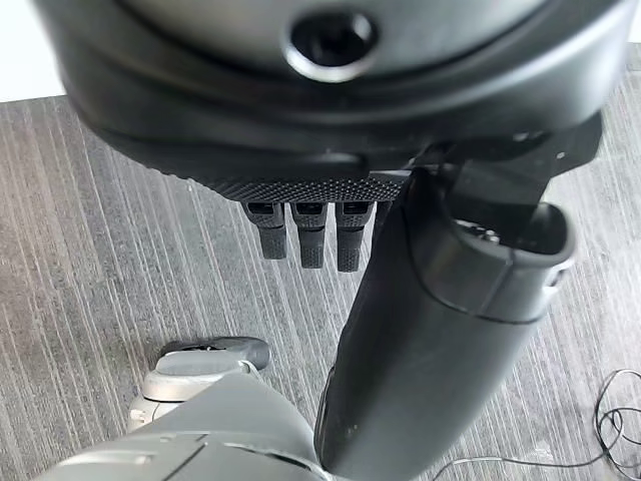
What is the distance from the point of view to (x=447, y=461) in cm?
60.6

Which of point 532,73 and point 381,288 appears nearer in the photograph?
point 532,73

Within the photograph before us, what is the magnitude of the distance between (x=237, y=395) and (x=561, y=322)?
29.51 inches

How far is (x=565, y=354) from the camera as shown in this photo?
2.257 feet

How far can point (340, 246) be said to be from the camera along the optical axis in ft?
0.518

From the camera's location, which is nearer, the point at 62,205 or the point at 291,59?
the point at 291,59

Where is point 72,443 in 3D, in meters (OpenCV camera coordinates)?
(-0.422, 0.305, 0.484)

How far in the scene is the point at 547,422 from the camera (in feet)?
2.191

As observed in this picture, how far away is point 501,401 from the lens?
2.113 ft

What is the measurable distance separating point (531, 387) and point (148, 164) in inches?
32.31

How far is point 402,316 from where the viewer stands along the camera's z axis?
6.2cm

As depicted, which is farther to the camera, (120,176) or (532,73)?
(120,176)

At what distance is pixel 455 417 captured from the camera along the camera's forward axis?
0.073 meters

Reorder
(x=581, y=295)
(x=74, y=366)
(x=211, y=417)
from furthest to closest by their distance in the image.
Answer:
(x=581, y=295) > (x=74, y=366) > (x=211, y=417)

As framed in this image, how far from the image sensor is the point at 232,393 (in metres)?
0.227

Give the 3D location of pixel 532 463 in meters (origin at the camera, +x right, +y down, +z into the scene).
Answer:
(0.425, 0.452, 0.653)

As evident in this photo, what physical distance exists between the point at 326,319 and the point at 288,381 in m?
0.133

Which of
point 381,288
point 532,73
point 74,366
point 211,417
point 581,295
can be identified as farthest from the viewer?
point 581,295

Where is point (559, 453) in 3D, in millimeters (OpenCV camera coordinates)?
(498, 443, 671)

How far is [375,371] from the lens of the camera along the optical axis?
69 millimetres

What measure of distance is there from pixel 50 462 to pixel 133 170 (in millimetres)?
491

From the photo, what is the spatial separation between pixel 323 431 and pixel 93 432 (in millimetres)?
608

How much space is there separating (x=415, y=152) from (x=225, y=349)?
532mm
